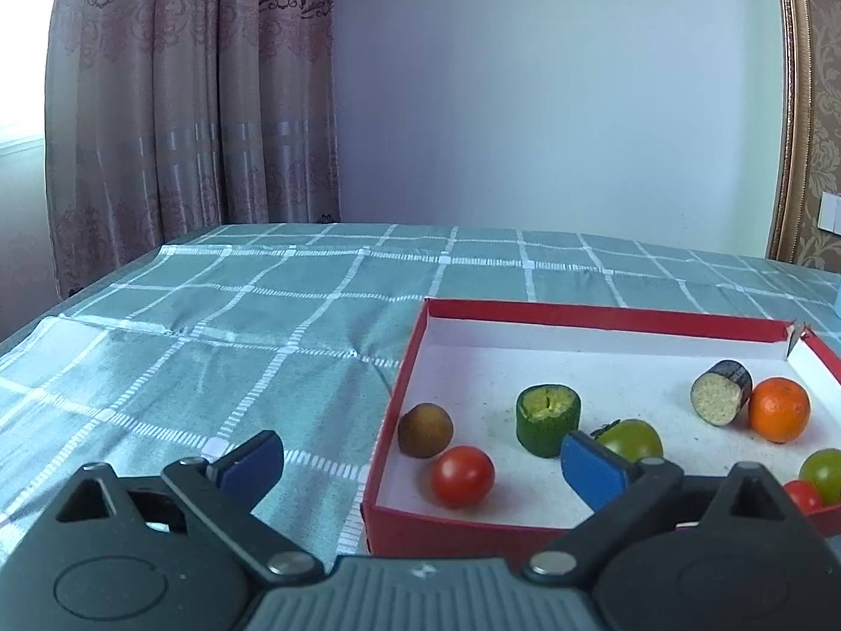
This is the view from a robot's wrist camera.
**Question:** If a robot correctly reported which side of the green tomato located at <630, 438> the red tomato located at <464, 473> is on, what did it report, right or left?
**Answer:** left

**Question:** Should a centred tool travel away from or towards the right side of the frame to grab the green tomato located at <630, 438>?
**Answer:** towards

